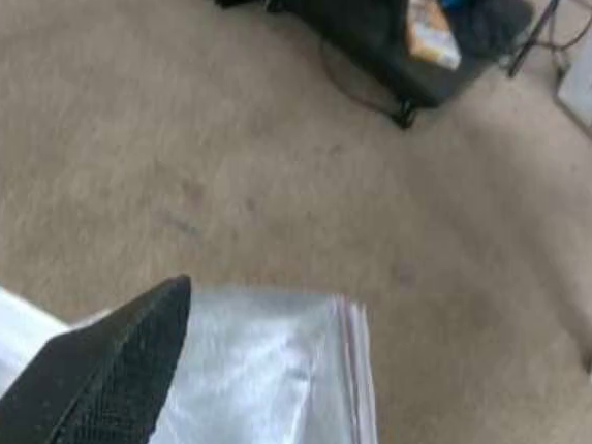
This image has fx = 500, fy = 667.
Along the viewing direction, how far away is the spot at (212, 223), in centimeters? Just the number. 63.8
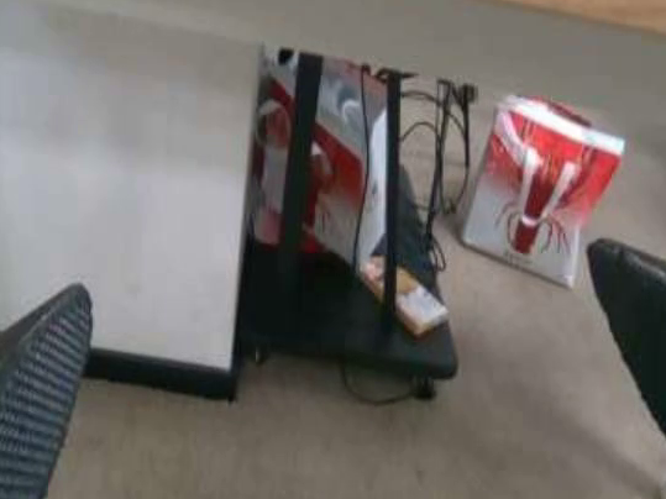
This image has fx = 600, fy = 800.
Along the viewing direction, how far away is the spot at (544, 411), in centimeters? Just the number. 121.7
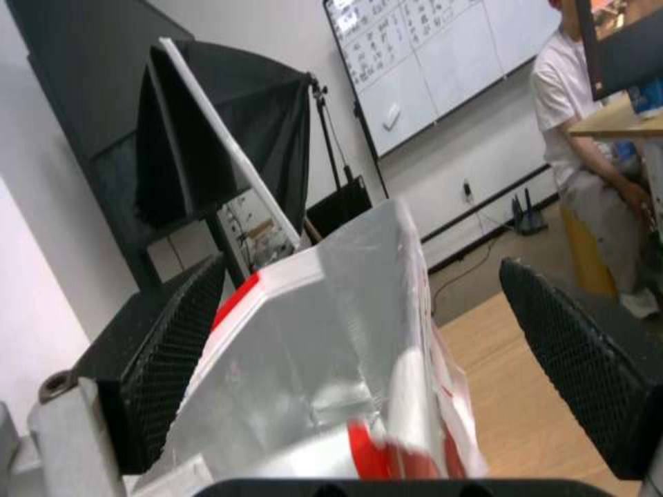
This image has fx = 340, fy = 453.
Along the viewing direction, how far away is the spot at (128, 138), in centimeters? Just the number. 86.7
